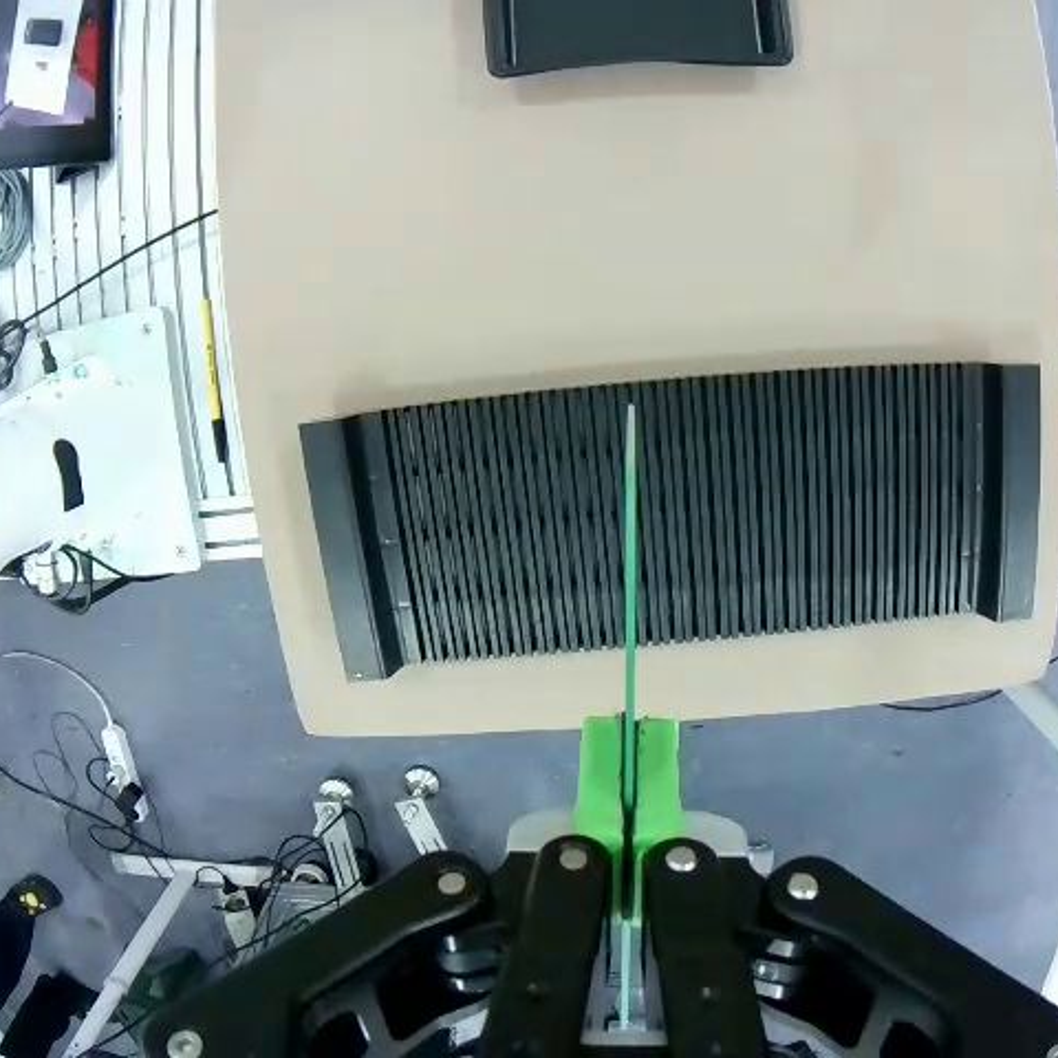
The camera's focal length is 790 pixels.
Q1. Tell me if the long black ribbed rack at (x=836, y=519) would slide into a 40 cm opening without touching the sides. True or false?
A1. True.

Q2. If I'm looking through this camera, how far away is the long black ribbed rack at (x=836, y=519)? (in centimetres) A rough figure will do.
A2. About 51 cm.

